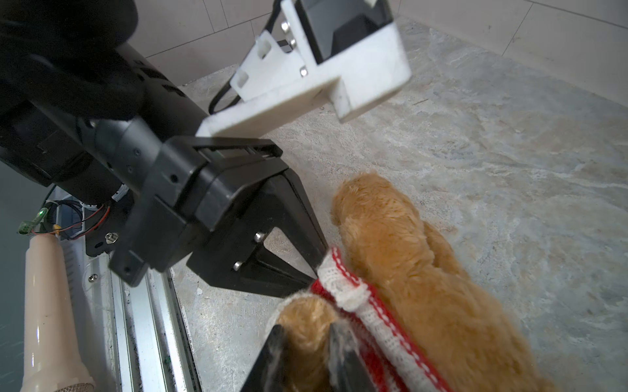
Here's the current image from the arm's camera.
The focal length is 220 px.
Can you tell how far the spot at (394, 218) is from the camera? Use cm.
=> Estimated at 13.0 cm.
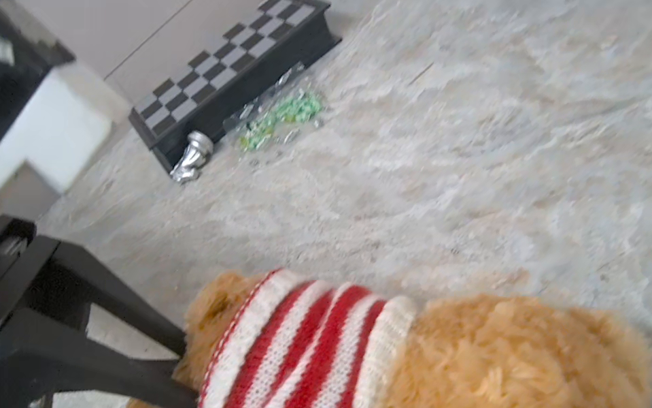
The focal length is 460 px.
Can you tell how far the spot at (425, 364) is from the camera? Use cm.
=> Estimated at 15.7 cm.
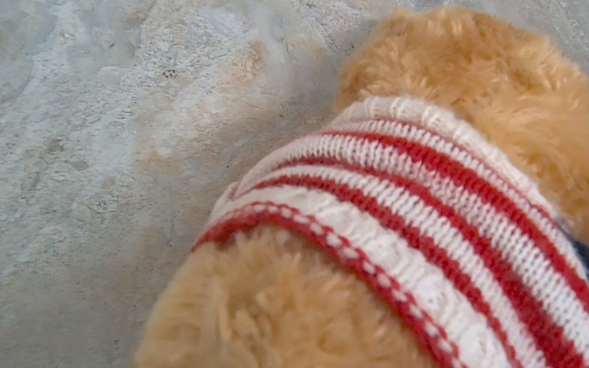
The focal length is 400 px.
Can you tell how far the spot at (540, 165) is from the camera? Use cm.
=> Estimated at 12.1 cm.
